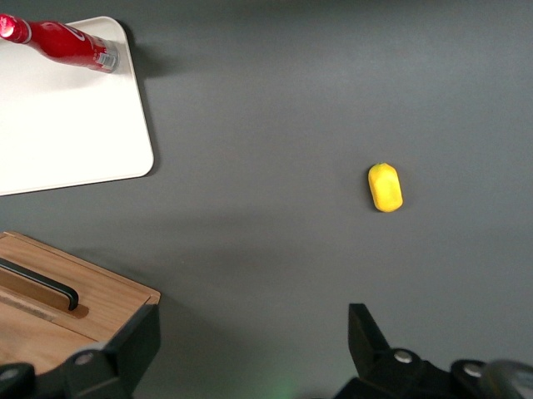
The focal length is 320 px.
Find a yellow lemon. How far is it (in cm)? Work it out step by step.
Position in the image: (385, 186)
Endpoints: (379, 163), (390, 212)
Apparent span = sqrt((390 - 379)^2 + (212 - 163)^2) = 50 px
Actual span: about 8.1 cm
Distance = focal length * actual span / apparent span = 320 * 8.1 / 50 = 51.8 cm
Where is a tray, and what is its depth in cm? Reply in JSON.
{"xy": [67, 125], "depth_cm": 57.8}
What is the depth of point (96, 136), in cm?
57.7
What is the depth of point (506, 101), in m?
0.49
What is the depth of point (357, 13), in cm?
48.6
